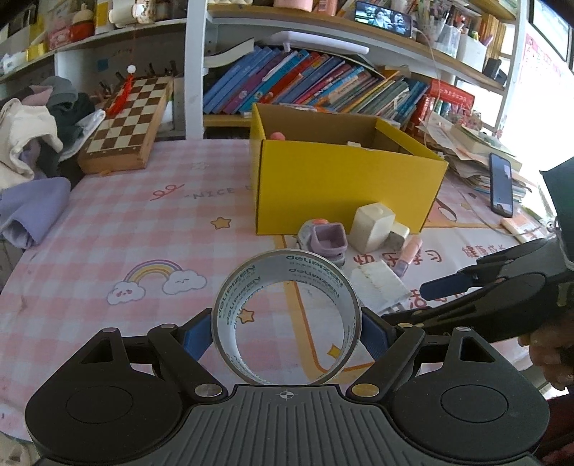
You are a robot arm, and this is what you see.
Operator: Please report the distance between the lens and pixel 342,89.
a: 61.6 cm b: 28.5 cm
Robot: a: 61.6 cm
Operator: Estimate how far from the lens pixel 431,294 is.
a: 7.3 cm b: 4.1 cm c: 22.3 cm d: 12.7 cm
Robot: c: 22.3 cm
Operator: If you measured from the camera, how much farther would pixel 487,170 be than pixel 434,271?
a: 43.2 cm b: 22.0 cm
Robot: b: 22.0 cm
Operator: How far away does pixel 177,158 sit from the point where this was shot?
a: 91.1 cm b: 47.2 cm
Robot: b: 47.2 cm
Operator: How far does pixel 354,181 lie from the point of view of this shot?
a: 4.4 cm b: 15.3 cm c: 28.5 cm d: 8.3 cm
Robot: c: 28.5 cm
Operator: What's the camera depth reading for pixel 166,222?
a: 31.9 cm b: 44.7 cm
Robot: a: 31.9 cm
